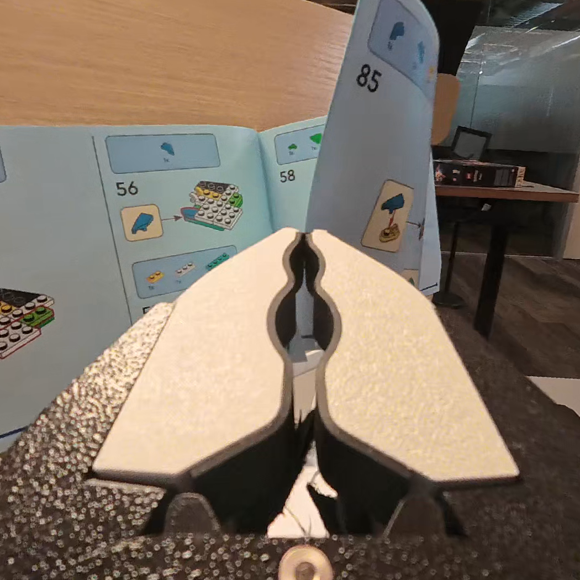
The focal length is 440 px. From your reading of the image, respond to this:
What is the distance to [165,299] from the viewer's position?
214 millimetres

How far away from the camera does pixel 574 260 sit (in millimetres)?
3995

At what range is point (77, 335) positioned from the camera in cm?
19.4

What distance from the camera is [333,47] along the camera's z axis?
0.296 m

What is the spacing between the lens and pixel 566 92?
3.523 metres

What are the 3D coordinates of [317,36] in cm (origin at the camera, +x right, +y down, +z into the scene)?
(1.9, -17.1, 28.7)

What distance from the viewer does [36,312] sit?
0.607 feet

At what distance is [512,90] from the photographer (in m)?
3.532

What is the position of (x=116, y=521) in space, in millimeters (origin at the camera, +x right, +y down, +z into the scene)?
(-23, 30, 60)

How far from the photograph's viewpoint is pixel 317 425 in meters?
0.081

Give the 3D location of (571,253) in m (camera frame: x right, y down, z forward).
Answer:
(2.551, -0.357, 3.945)

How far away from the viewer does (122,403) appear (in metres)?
0.076
